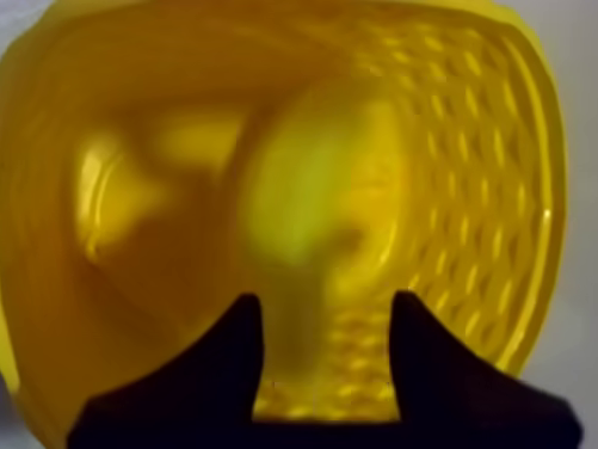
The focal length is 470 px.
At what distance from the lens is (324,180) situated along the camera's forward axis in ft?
0.804

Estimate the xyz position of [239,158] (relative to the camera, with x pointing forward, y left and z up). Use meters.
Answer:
(0.230, 0.030, 0.033)

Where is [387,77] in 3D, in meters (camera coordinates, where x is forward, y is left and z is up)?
(0.221, -0.043, 0.074)

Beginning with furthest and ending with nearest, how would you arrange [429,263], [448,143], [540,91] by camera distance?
1. [429,263]
2. [448,143]
3. [540,91]

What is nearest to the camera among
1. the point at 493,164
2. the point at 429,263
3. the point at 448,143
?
the point at 493,164

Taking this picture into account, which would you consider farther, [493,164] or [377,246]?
[377,246]

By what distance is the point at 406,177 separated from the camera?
256 millimetres

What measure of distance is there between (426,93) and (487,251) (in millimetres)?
85

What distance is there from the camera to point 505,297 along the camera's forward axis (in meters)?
0.212

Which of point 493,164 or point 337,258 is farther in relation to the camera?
point 337,258

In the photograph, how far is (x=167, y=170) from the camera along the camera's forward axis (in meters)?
0.217

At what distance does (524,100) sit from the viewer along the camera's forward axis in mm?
180

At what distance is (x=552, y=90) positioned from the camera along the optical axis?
17.6 cm

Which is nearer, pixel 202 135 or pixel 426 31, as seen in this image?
pixel 426 31

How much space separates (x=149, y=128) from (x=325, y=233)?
0.356 feet

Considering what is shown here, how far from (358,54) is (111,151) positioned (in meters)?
0.123

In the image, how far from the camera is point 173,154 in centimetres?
21.6

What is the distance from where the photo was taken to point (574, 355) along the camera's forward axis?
305 millimetres

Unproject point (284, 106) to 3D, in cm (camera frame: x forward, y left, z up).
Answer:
(22.5, 0.8, 5.8)

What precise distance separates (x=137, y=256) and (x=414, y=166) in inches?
6.07

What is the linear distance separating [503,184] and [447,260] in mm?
56

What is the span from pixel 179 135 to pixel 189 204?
1.37 inches

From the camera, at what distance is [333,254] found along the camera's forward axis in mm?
258
